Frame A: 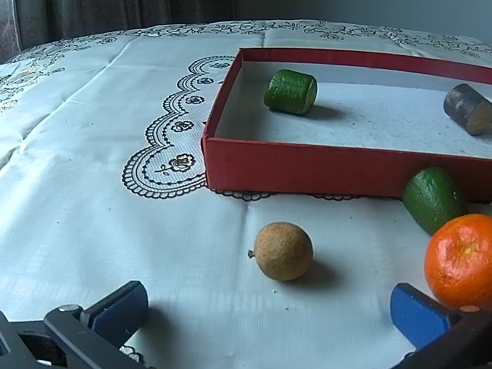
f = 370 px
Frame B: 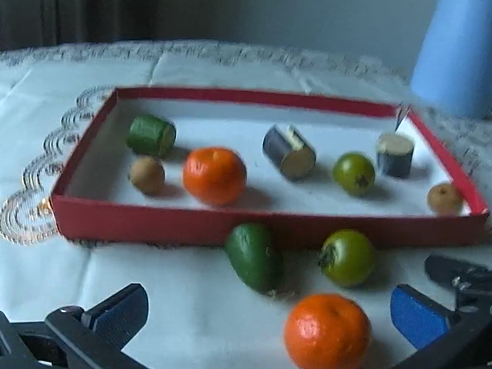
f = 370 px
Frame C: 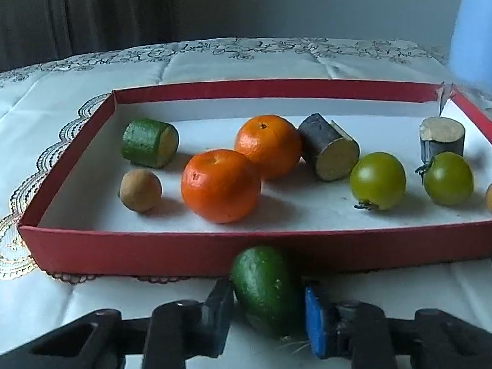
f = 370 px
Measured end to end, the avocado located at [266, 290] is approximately 0.040 meters.
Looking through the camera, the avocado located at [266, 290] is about 0.146 meters away.
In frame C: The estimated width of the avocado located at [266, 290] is 0.027 meters.
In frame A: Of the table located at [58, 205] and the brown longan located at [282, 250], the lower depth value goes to the brown longan.
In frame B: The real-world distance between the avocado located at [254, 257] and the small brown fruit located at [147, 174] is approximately 0.103 meters.
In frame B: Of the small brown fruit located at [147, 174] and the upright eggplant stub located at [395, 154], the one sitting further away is the upright eggplant stub.
